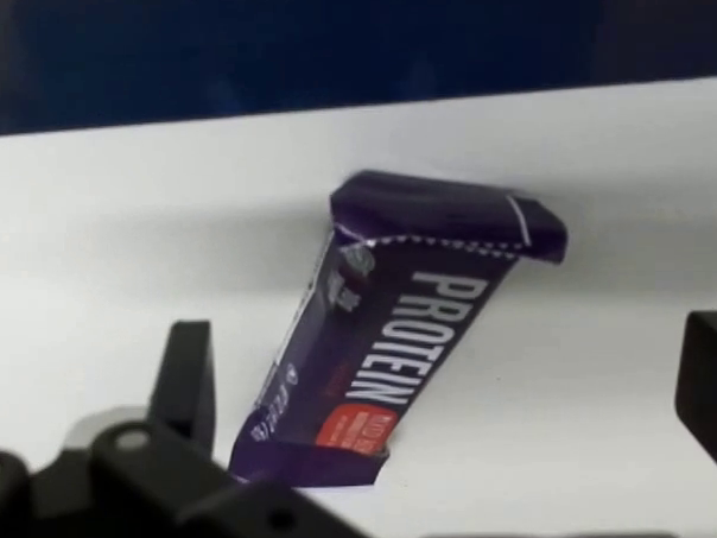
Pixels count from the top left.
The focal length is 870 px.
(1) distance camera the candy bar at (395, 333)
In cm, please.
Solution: 20.2 centimetres
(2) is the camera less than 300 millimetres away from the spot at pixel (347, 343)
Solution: yep
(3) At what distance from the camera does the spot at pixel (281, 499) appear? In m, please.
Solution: 0.093 metres
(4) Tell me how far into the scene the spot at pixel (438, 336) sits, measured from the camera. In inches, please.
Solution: 8.1 inches
